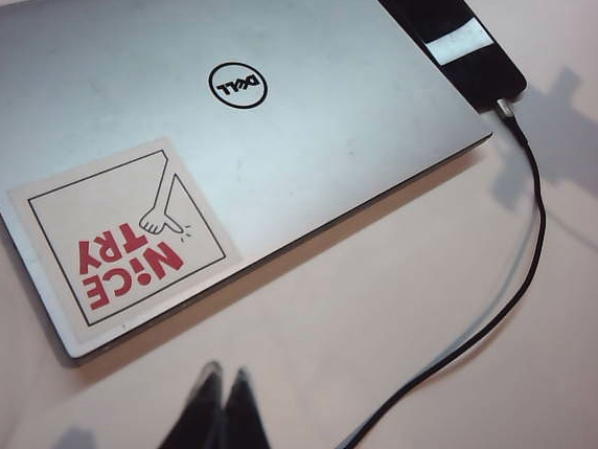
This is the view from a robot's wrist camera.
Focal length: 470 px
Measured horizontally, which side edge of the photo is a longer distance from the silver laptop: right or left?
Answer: right
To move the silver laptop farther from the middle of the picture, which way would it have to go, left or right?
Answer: left
